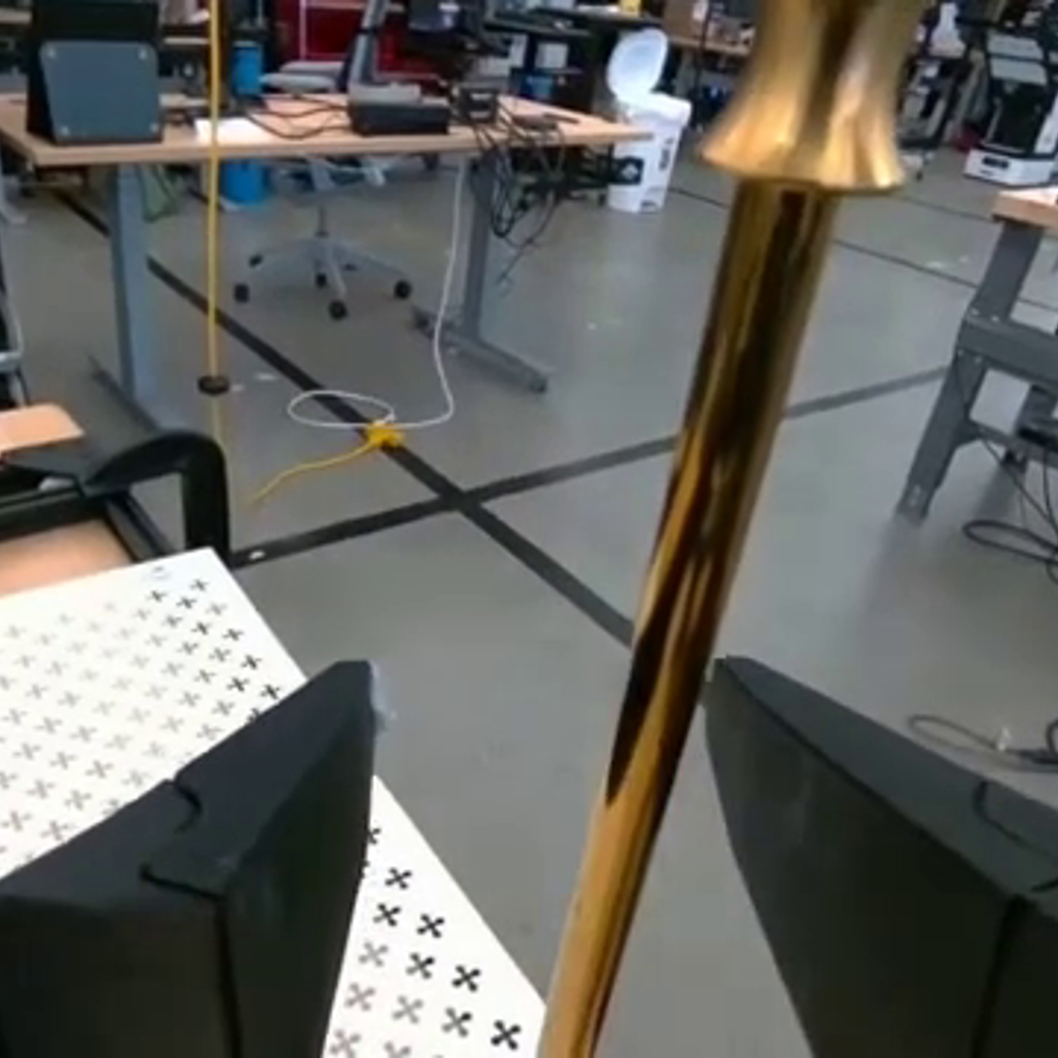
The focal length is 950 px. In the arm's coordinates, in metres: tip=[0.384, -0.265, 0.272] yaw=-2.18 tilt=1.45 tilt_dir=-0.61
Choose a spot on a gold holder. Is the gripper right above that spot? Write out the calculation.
Gold holder: at (800, 136)
Where the gripper would land: below the image
Offset right in the image ≈ 0.005 m
Offset up in the image ≈ -0.030 m (measured in the arm's xy plane; from this camera angle, the point appears above the landing spot)
Image right, in the arm's axes = (cos(yaw), sin(yaw)) = (cos(-2.18), sin(-2.18)) = (-0.572, -0.820)
Image up, in the arm's axes = (-sin(yaw), cos(yaw)) = (0.820, -0.572)
Move = offset right × image right + offset up × image up = 0.005 × (-0.572, -0.820) + (-0.030) × (0.820, -0.572) = (-0.027, 0.013) m
Target = tip + move = (0.384, -0.265) + (-0.027, 0.013) = (0.357, -0.252) m
Length of the move = √((-0.027)² + 0.013²) = 0.030 m
Lined up (within 0.02 m)? 0.030 ≥ 0.02, so no
